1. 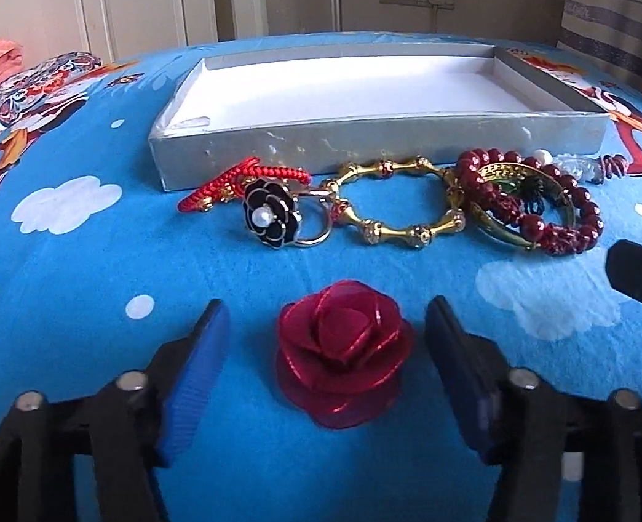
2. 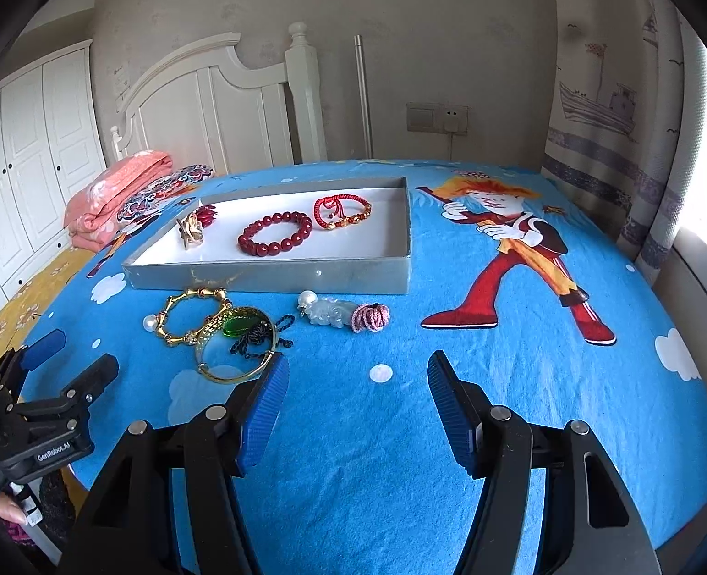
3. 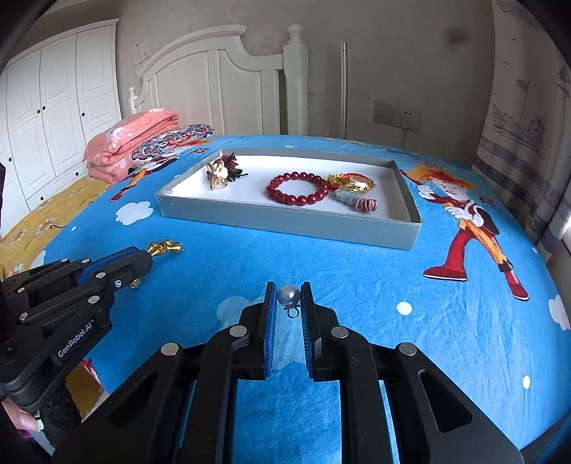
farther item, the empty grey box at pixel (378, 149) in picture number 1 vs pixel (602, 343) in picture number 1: empty grey box at pixel (378, 149) in picture number 1
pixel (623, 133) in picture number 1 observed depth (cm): 24.1
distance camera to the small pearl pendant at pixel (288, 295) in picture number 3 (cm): 11.7
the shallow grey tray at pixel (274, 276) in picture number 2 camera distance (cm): 20.2
